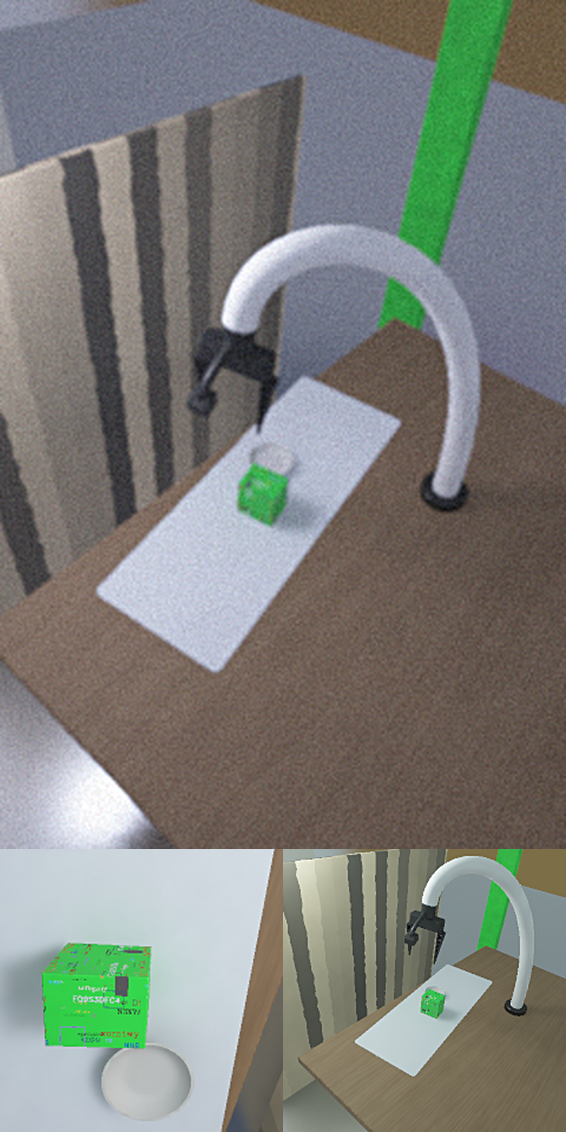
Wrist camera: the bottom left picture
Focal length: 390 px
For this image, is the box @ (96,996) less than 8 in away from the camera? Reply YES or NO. NO
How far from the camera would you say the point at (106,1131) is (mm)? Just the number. 428
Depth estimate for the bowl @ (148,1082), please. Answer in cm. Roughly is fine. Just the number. 40
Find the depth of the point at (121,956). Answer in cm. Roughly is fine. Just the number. 32
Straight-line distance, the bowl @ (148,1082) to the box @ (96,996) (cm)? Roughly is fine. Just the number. 15
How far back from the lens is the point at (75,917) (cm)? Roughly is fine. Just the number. 34
